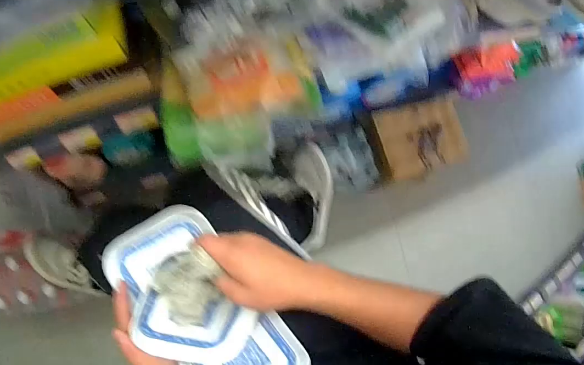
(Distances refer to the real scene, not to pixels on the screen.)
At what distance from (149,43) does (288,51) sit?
0.22 meters

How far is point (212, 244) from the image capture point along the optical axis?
1.148 ft

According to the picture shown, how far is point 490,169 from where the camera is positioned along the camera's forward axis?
47.89 inches

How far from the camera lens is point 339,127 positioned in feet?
3.07

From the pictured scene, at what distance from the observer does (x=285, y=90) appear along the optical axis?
501 millimetres

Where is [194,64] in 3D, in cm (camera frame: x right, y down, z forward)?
(-13.3, -16.3, 43.1)

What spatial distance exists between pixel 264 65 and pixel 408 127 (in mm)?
640

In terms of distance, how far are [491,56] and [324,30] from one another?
32.44 inches

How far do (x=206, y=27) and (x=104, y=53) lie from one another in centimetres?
14.7

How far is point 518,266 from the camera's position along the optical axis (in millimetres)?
1507

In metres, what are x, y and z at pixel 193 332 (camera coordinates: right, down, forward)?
(-0.116, 0.190, 0.380)

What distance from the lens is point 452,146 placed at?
1.01 metres

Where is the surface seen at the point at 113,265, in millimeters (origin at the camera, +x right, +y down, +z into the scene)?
(-217, 108, 369)

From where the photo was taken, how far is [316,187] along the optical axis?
2.772ft

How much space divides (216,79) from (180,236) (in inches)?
8.77

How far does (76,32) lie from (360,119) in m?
0.78

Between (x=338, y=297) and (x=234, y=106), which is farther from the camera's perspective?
(x=234, y=106)

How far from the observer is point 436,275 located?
126.6 centimetres

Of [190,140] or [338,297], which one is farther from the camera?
[190,140]

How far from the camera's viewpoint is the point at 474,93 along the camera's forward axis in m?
1.07
